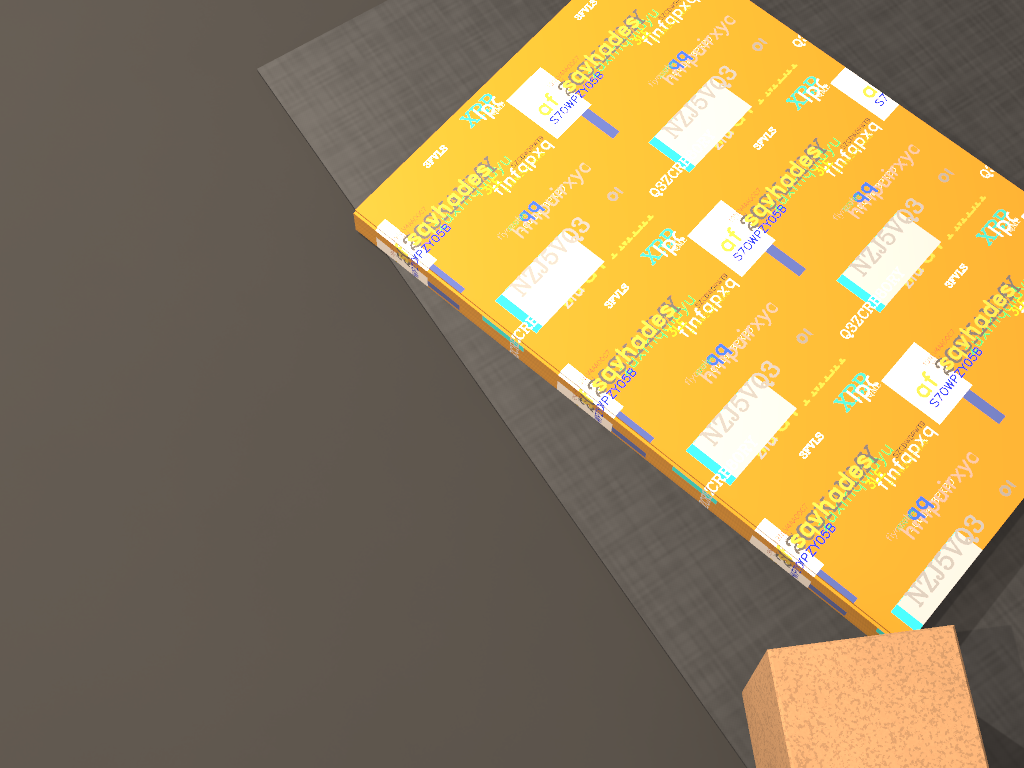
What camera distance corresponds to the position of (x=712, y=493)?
0.562 meters

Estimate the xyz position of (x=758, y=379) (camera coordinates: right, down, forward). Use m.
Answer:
(0.082, -0.002, 0.577)

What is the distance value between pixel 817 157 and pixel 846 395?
9.1 centimetres

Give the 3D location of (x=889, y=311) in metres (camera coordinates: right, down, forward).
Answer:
(0.128, -0.025, 0.588)

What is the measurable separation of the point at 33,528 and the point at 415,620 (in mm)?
129

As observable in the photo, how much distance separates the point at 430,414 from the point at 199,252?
0.102 metres

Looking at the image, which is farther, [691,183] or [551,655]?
[691,183]

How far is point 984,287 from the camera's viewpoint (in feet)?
1.943

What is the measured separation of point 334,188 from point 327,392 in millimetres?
79

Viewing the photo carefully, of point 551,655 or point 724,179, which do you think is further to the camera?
point 724,179

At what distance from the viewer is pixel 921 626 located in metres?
0.545

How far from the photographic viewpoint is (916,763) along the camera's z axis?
48.6cm

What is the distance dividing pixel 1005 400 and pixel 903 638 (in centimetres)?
11.4

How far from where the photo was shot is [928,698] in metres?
0.493

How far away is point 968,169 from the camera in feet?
2.003

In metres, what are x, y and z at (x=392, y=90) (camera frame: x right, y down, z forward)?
(-0.044, -0.107, 0.635)

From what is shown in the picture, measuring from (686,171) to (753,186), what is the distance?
0.024 m

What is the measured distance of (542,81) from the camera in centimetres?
62.2

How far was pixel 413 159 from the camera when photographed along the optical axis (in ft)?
1.996

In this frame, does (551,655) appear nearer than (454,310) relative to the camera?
Yes

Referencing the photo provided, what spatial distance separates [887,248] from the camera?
597 mm
